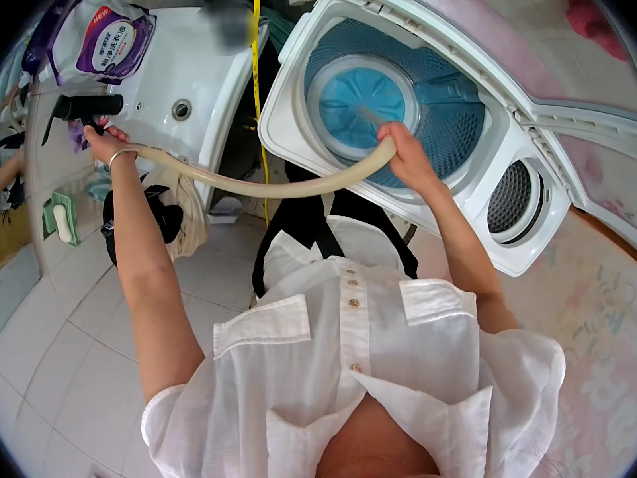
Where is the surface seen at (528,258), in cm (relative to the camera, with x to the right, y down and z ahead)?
(61.4, 4.6, 51.8)

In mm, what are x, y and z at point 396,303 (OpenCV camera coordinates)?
(78, 65, 231)

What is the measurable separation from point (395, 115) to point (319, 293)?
0.832m

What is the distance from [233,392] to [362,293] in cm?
15.6

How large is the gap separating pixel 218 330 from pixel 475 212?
0.542 metres

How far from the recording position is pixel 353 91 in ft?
2.554

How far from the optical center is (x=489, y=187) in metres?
0.423

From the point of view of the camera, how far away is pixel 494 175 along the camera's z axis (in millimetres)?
407

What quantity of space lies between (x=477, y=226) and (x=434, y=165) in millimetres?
227

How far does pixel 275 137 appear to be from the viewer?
0.389 meters

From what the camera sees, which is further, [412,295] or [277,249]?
[277,249]

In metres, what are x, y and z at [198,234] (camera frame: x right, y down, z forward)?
(-0.256, -0.011, 0.478)

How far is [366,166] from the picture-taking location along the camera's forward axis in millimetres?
365

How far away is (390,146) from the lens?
1.202ft

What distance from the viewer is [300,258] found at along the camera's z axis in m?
0.400

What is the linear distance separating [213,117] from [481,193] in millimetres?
576

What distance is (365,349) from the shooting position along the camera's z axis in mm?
195

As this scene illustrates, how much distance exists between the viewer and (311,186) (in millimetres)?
379

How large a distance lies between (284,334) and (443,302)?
0.155 meters
